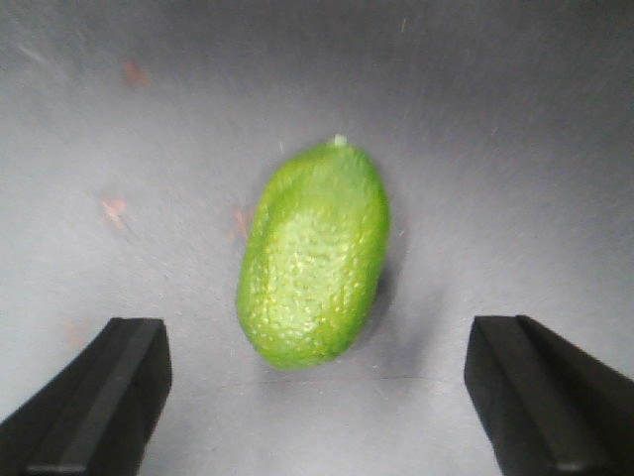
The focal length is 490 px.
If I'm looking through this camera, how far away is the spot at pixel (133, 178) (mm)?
227 mm

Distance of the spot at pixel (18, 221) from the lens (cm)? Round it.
23 cm

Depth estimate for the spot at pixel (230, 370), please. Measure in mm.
217 mm

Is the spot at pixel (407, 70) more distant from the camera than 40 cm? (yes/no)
no

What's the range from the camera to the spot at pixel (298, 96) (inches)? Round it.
9 in

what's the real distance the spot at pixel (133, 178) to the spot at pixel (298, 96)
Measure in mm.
86 mm

